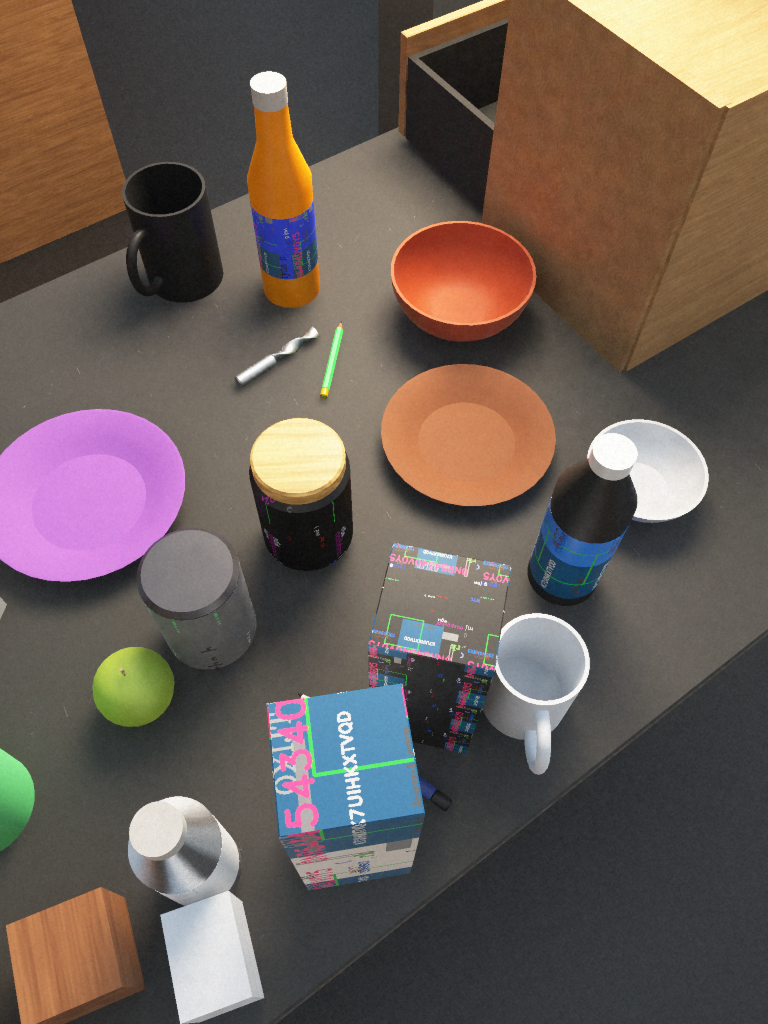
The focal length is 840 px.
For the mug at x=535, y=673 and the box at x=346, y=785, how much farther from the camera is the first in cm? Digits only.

25.1

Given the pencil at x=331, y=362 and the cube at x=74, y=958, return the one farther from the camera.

pencil

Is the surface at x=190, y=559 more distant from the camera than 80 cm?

Nope

